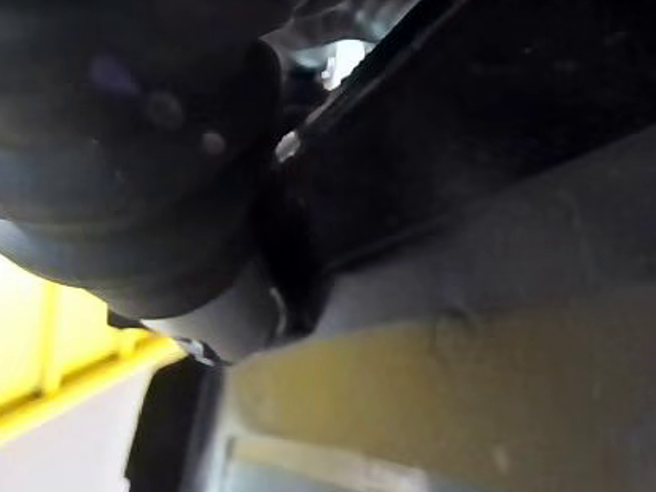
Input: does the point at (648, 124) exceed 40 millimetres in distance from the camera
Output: yes
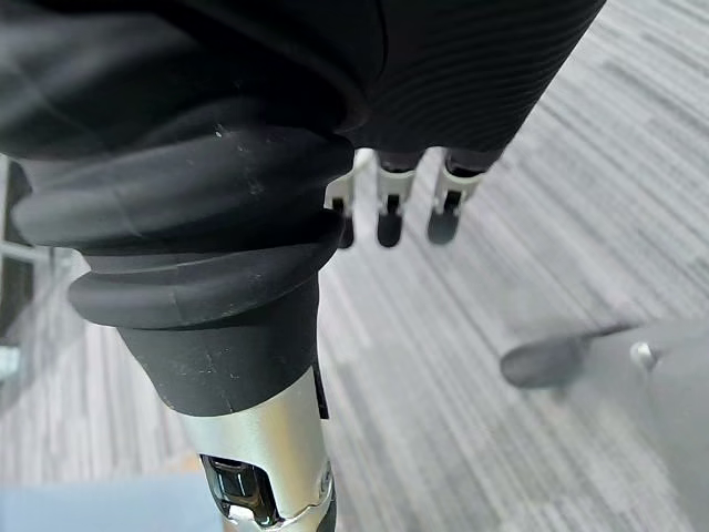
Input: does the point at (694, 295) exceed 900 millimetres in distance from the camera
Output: no
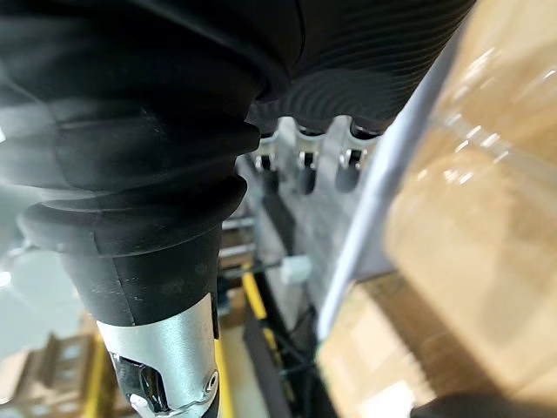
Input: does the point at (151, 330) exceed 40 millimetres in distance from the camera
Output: yes
